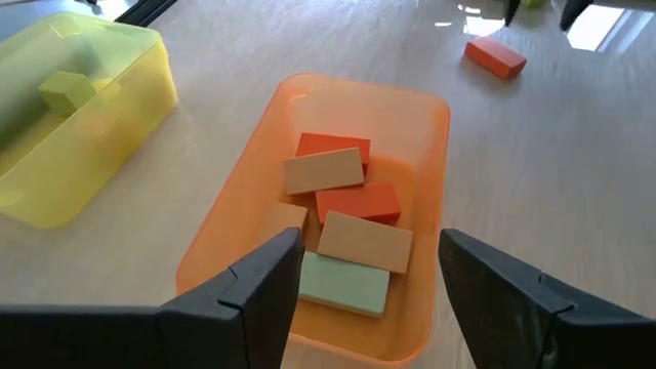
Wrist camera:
- Please tell me how long the natural wood block at pixel (372, 244) is. Use mm.
- About 61 mm
- Estimate the distance that separates the natural wood block at pixel (372, 244) and the orange tray at pixel (320, 104). Use mm.
- About 121 mm
- which one is more distant the orange tray or the pale green block at pixel (344, 285)
- The orange tray
- What's the natural wood block at pixel (372, 244)'s width (mm)?
- About 30 mm
